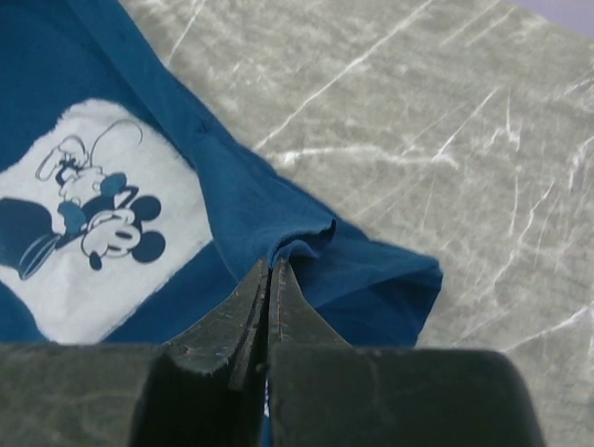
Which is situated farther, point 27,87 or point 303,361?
point 27,87

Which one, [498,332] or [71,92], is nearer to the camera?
[498,332]

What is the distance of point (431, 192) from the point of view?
1.245 feet

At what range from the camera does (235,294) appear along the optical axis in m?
0.111

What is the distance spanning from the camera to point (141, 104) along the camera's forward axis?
0.389 metres

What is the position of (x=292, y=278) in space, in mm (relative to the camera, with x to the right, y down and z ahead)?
(-1, 16, 127)

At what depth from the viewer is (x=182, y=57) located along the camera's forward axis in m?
0.411

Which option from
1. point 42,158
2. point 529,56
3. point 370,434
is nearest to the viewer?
point 370,434

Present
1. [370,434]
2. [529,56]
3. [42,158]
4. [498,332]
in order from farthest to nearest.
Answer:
1. [529,56]
2. [42,158]
3. [498,332]
4. [370,434]

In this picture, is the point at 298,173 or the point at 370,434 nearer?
the point at 370,434

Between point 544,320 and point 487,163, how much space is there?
0.458 feet

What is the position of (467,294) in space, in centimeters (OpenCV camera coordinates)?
(13.9, 5.7, 35.6)

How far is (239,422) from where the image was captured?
0.203 ft

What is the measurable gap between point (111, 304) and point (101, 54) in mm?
231

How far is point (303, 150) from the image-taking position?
387mm

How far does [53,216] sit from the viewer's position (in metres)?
0.355

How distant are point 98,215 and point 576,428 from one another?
1.344 ft

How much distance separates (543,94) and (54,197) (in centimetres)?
45.4

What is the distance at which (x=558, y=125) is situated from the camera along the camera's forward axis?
1.322ft

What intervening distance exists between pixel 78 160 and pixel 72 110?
0.052 meters

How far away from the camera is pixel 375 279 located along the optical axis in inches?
12.11

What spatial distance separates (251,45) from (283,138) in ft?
0.344

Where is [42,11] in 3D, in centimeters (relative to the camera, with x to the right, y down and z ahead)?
(-24.8, -20.6, 40.9)
